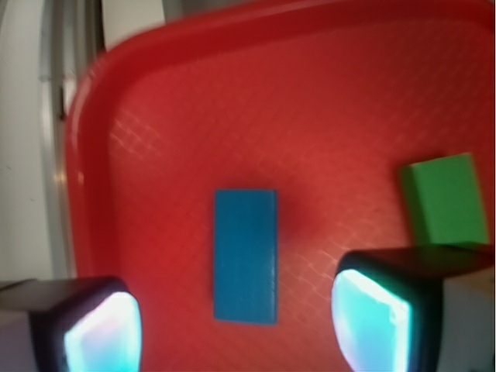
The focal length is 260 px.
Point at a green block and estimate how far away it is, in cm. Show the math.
Location: (442, 191)
Edge pixels: (409, 212), (481, 197)
Span in pixels = √((481 - 409)² + (212 - 197)²) = 74 px
Actual span ≈ 3.3 cm
Distance from the camera = focal length · actual span / span in pixels = 260 · 3.3 / 74 = 11.6 cm
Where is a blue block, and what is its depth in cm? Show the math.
Location: (245, 256)
Edge pixels: (245, 190), (245, 322)
Span in pixels = 322 - 190 = 132 px
Actual span ≈ 6.1 cm
Distance from the camera = focal length · actual span / span in pixels = 260 · 6.1 / 132 = 12.0 cm
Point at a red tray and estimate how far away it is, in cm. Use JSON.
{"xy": [305, 100], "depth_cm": 12.8}
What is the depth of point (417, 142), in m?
0.12
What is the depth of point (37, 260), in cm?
14.0
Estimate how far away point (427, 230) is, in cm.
10.8
